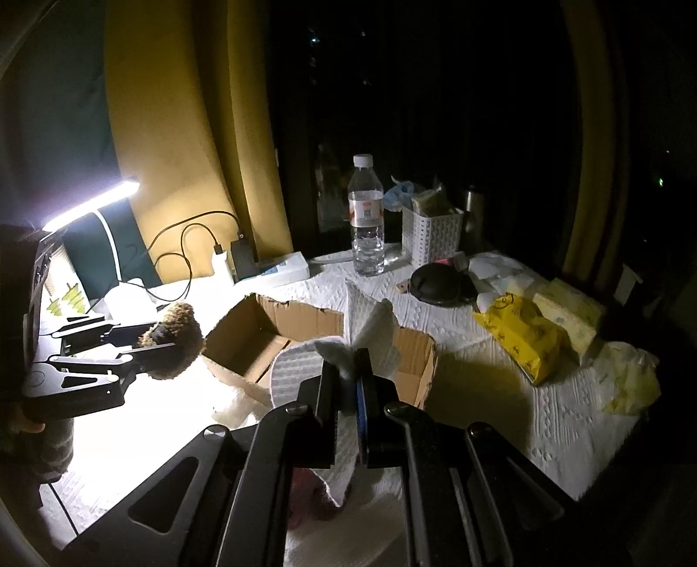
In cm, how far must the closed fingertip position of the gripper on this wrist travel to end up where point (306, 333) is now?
24.2

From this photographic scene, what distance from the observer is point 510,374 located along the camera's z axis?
297 mm

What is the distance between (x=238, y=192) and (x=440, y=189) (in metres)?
0.38

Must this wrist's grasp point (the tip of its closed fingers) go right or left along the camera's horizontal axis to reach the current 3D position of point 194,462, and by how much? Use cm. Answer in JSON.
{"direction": "left", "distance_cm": 4.3}

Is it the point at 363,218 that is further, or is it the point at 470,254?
the point at 470,254

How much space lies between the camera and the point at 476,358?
330 mm

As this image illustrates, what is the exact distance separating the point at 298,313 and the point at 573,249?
0.74 metres

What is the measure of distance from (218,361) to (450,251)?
456 millimetres

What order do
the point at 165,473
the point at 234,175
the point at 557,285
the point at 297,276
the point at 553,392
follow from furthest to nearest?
the point at 297,276
the point at 234,175
the point at 557,285
the point at 553,392
the point at 165,473

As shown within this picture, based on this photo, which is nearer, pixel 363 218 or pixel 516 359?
pixel 516 359

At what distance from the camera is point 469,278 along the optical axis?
0.46m

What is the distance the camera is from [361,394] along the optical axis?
8.8cm

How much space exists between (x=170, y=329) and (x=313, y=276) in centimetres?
35.5

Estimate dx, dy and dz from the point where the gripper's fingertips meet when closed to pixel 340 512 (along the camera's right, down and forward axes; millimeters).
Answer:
(-5, 178, 57)

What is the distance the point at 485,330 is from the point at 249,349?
355mm

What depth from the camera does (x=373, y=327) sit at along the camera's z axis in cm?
13.1

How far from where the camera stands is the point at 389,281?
0.49m

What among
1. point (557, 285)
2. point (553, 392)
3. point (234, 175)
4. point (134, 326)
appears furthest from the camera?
point (234, 175)

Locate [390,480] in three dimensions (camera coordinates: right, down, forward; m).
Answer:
(0.045, 0.195, 0.212)

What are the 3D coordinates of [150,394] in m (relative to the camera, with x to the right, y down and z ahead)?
(-0.280, 0.158, 0.286)

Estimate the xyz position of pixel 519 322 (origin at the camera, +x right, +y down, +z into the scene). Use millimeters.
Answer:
(233, 50, 303)

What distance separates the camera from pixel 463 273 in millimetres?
470

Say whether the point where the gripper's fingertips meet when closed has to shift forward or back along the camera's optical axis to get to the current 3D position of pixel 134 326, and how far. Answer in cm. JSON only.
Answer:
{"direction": "forward", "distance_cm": 4.6}

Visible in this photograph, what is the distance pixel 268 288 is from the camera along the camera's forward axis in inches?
19.30

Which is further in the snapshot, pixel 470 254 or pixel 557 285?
pixel 470 254

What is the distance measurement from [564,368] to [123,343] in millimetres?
529

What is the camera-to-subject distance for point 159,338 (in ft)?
0.57
